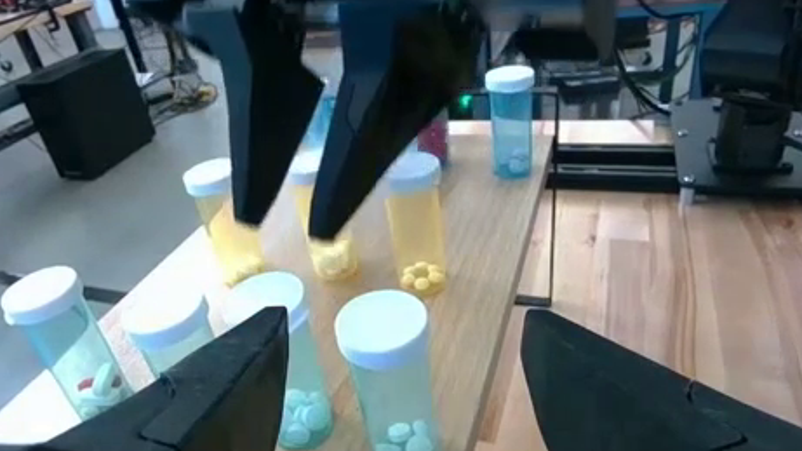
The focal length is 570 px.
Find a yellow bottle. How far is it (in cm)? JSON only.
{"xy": [414, 209], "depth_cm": 24.0}
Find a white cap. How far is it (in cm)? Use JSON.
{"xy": [383, 317], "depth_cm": 15.8}
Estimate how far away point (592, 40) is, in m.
0.182
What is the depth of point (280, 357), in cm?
9.6
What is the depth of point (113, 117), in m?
3.110
